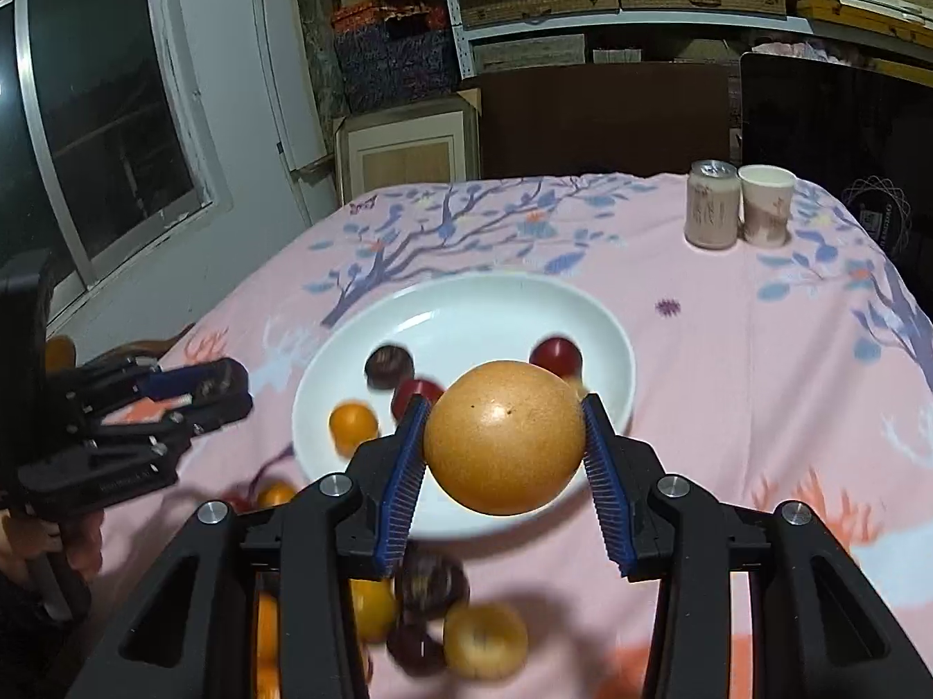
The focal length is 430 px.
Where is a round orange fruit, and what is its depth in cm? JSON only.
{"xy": [504, 436], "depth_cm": 9.8}
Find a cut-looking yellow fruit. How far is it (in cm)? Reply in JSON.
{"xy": [484, 640], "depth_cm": 14.9}
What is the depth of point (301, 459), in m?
0.249
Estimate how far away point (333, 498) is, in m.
0.069
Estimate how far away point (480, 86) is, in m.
1.342
